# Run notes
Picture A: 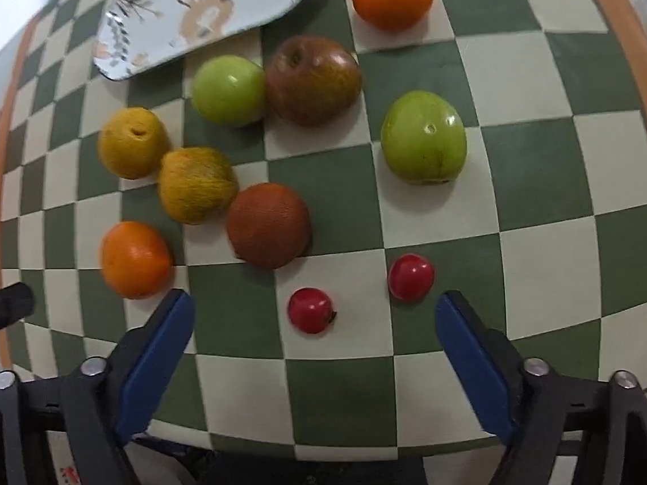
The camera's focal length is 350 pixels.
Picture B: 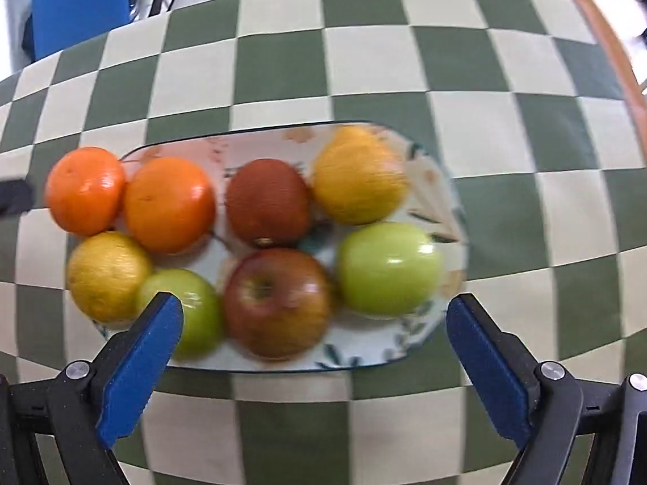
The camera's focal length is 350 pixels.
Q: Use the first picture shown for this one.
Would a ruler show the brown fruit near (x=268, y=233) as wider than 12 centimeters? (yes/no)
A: No.
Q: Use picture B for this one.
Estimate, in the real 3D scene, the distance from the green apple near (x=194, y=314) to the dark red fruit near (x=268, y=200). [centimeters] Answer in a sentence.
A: A straight line from the green apple near (x=194, y=314) to the dark red fruit near (x=268, y=200) would be 7.4 centimeters long.
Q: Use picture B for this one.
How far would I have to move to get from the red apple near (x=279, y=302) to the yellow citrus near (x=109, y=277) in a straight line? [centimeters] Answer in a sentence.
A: The Euclidean distance from the red apple near (x=279, y=302) to the yellow citrus near (x=109, y=277) measures 10.4 centimeters.
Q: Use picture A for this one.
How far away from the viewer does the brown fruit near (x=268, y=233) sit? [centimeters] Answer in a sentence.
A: The camera is separated from the brown fruit near (x=268, y=233) by 20.3 centimeters.
